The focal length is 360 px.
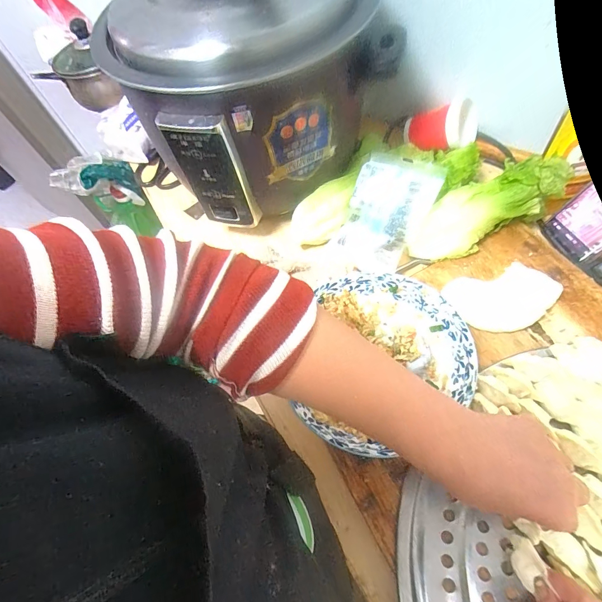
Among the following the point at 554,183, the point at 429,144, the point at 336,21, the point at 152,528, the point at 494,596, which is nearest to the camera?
the point at 152,528

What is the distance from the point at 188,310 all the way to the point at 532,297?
0.381m

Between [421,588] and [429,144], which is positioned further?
[429,144]

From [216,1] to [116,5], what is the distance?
127 millimetres

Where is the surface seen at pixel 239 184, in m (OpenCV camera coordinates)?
(-0.077, -0.146, 0.455)

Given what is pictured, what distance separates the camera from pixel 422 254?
47.3cm

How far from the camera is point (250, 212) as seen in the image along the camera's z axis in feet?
1.638

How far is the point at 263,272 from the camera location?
24.0 cm

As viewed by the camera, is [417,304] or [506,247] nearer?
[417,304]

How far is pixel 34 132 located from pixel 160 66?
1.035 meters

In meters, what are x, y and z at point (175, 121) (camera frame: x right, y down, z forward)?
(-0.138, -0.198, 0.401)

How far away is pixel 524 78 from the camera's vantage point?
48.9 centimetres

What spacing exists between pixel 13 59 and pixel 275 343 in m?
1.217

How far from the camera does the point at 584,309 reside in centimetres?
42.0

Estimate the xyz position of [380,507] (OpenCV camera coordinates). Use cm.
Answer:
(7.6, 19.7, 34.7)

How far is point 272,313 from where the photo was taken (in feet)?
0.740

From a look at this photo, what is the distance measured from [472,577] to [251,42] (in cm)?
52.0

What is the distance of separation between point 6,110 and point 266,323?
1.331 m

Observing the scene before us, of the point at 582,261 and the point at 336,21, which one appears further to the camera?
the point at 582,261

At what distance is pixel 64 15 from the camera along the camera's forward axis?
728mm

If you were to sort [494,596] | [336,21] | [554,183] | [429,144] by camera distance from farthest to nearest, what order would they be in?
[429,144], [554,183], [336,21], [494,596]

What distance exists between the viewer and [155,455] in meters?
0.152

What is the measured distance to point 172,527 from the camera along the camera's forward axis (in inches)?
5.61
